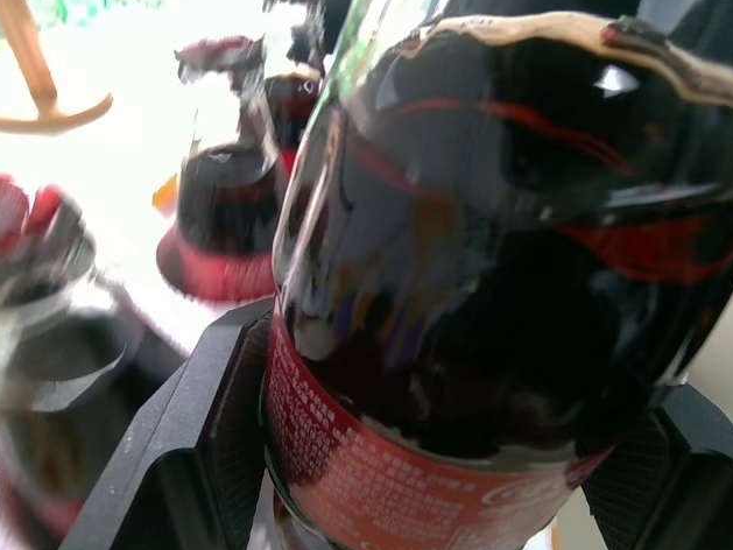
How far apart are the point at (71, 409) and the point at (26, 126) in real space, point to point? Taking depth into account, the point at (71, 409) and the point at (26, 126) are 43.0 cm apart.
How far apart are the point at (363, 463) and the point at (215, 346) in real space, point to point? Taking depth into account, the point at (363, 463) and the point at (215, 346) are 3.1 cm apart.
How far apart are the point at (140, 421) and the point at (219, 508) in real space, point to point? Taking depth into account, the point at (140, 421) and the point at (219, 508) are 1.6 cm apart.
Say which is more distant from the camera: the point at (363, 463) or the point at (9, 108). Comparing how far the point at (363, 463) and the point at (9, 108) are from the camera, the farther is the point at (9, 108).
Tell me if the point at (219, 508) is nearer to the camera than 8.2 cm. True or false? true
